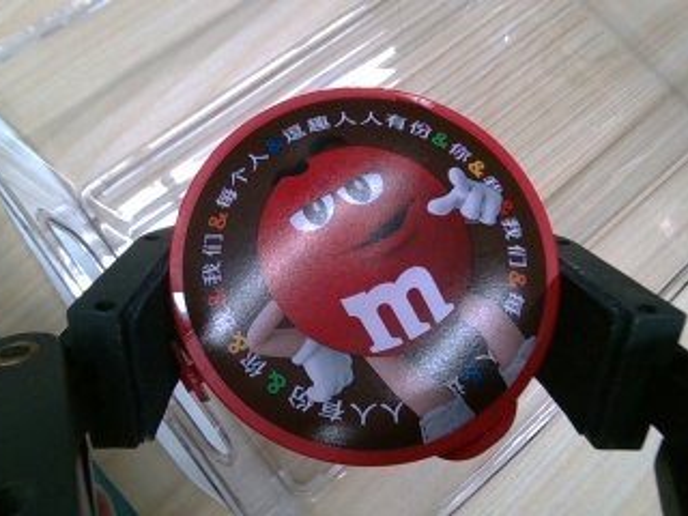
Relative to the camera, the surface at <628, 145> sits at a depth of 0.224 m.
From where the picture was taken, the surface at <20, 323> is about 0.176 m away.
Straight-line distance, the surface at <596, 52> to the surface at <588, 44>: 0.006 m.
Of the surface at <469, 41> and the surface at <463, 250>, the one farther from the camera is the surface at <469, 41>.
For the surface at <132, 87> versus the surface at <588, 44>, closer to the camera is the surface at <132, 87>.
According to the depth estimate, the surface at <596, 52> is 0.233 m from the camera.
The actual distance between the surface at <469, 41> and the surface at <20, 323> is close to 0.233 m.
